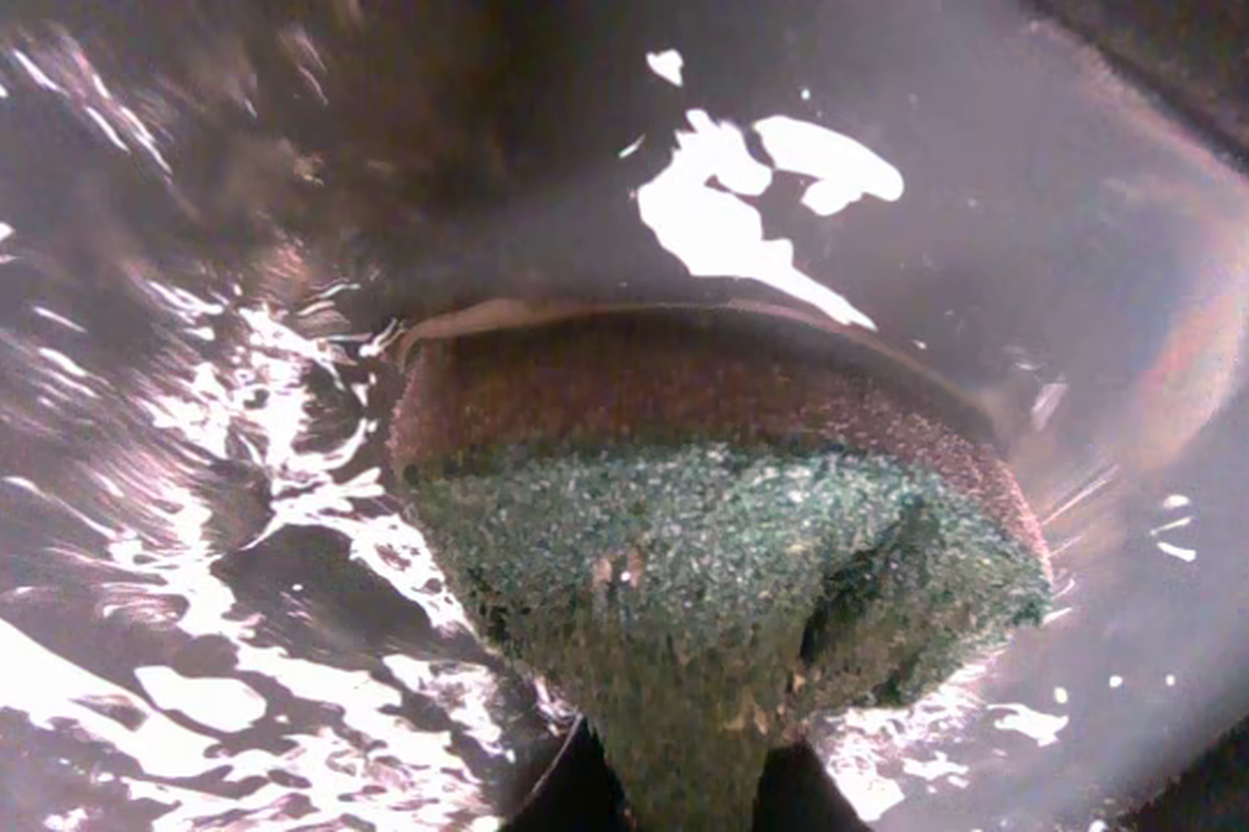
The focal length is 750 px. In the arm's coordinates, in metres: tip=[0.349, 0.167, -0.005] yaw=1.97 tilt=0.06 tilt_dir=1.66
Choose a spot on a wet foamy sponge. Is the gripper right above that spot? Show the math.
Wet foamy sponge: pixel (732, 541)
Spot straight below the gripper: (677, 685)
Offset right in the image: about 0.005 m
Offset up in the image: about 0.034 m
Image right, in the arm's axes = (cos(yaw), sin(yaw)) = (cos(1.97), sin(1.97)) = (-0.389, 0.921)
Image up, in the arm's axes = (-sin(yaw), cos(yaw)) = (-0.921, -0.389)
Move = offset right * image right + offset up * image up = 0.005 * (-0.389, 0.921) + 0.034 * (-0.921, -0.389) = (-0.033, -0.009) m
New position = tip + move = (0.349, 0.167) + (-0.033, -0.009) = (0.316, 0.158) m
Length of the move = sqrt((-0.033)^2 + (-0.009)^2) = 0.034 m
Lined up (within 0.02 m)? 0.034 >= 0.02, so no
